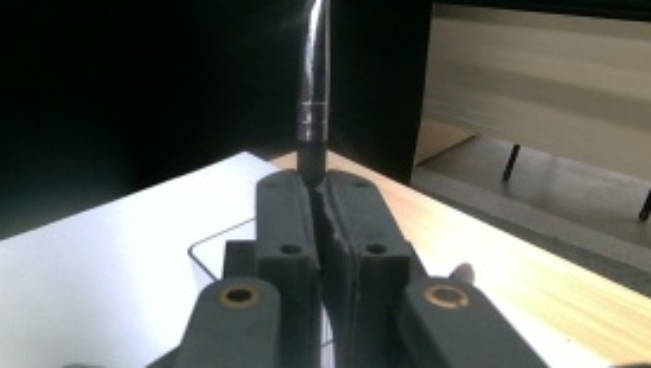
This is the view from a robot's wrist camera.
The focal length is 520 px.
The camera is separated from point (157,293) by 15.4 inches.
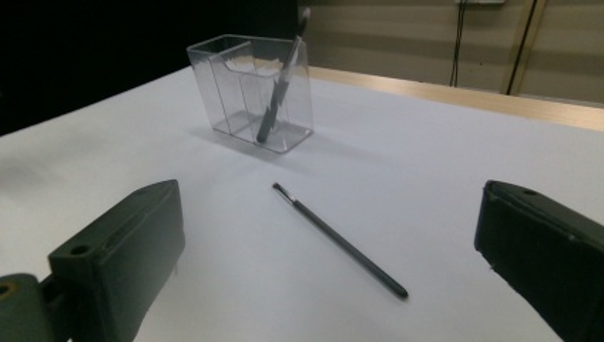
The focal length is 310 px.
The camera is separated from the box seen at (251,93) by 11.9 inches.
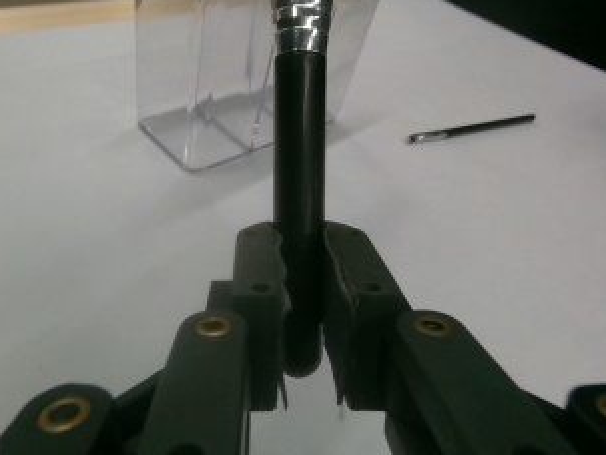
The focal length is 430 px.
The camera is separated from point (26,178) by 7.7 inches.
